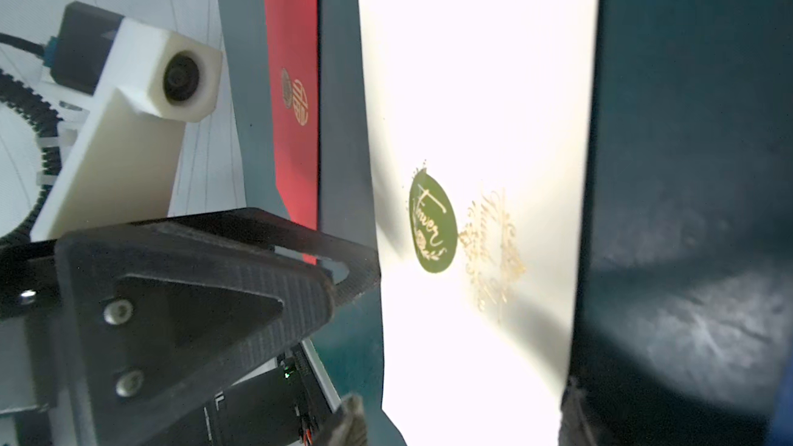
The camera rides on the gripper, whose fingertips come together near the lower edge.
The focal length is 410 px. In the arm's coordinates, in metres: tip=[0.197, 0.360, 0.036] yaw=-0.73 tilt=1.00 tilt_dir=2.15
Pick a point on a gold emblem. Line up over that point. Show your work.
Gold emblem: at (497, 267)
Going straight down, the gripper lands at: (529, 383)
Offset right in the image ~ -0.013 m
Offset up in the image ~ 0.026 m
Image right, in the arm's axes = (cos(yaw), sin(yaw)) = (cos(-0.73), sin(-0.73)) = (0.745, -0.667)
Image up, in the arm's axes = (-sin(yaw), cos(yaw)) = (0.667, 0.745)
Move = offset right * image right + offset up * image up = -0.013 * (0.745, -0.667) + 0.026 * (0.667, 0.745) = (0.008, 0.028) m
Target = tip + move = (0.197, 0.360) + (0.008, 0.028) = (0.205, 0.388) m
Distance to move = sqrt(0.008**2 + 0.028**2) = 0.029 m
Already lined up (within 0.02 m)? 0.029 >= 0.02, so no
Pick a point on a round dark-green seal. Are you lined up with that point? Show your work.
Round dark-green seal: at (432, 212)
Going straight down, the gripper lands at: (529, 383)
Offset right in the image ~ -0.045 m
Offset up in the image ~ 0.032 m
Image right, in the arm's axes = (cos(yaw), sin(yaw)) = (cos(-0.73), sin(-0.73)) = (0.745, -0.667)
Image up, in the arm's axes = (-sin(yaw), cos(yaw)) = (0.667, 0.745)
Move = offset right * image right + offset up * image up = -0.045 * (0.745, -0.667) + 0.032 * (0.667, 0.745) = (-0.012, 0.054) m
Target = tip + move = (0.197, 0.360) + (-0.012, 0.054) = (0.185, 0.414) m
Distance to move = sqrt((-0.012)**2 + 0.054**2) = 0.055 m
Lined up (within 0.02 m)? 0.055 >= 0.02, so no
